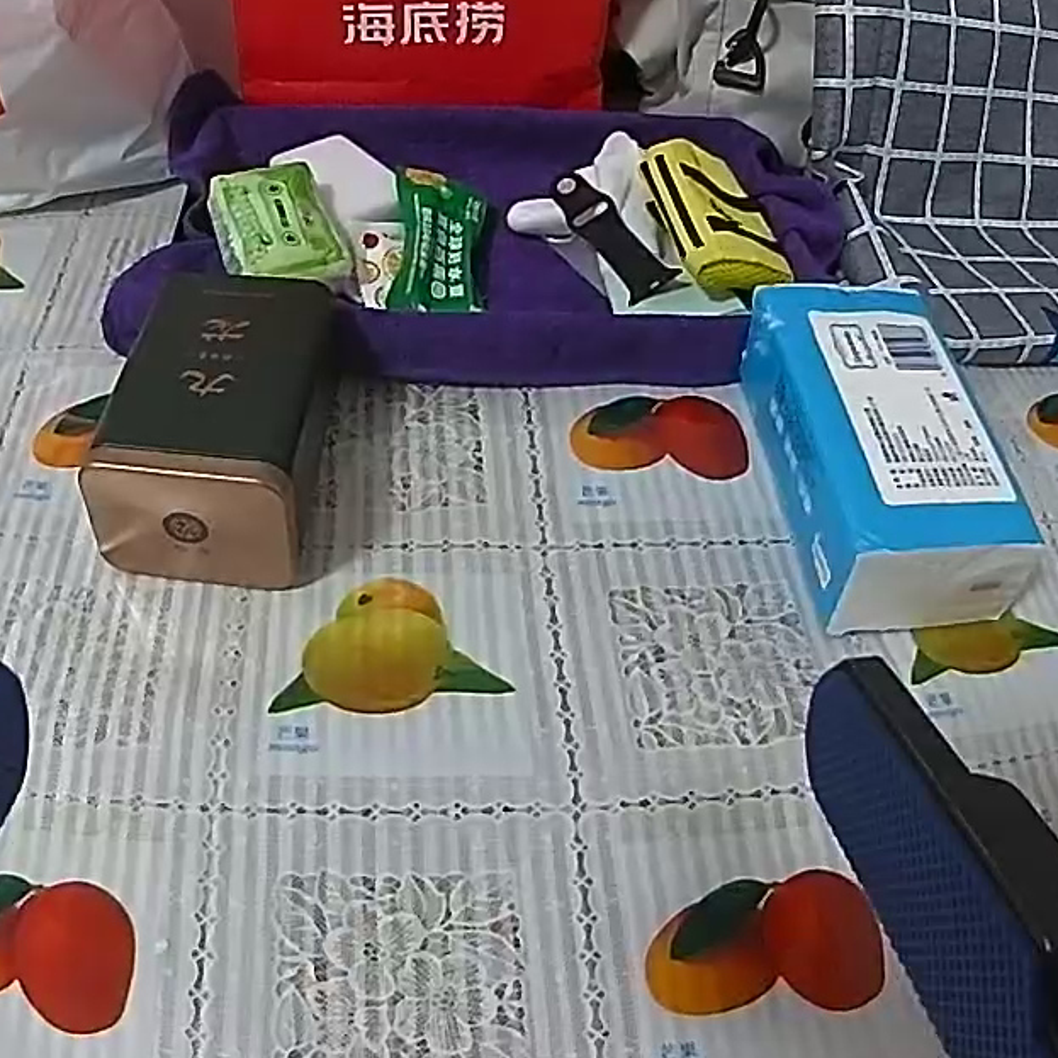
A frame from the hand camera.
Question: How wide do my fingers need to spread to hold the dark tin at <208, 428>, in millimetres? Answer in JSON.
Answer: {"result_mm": 83}

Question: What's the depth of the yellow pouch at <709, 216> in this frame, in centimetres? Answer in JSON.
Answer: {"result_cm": 51.3}

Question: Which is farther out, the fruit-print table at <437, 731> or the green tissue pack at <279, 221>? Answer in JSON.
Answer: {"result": "green tissue pack"}

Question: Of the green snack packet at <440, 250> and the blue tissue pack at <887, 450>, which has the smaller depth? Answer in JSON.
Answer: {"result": "blue tissue pack"}

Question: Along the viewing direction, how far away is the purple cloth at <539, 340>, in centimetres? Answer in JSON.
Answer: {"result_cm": 47.8}

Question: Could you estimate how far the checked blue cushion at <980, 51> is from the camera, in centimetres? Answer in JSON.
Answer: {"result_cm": 56.0}

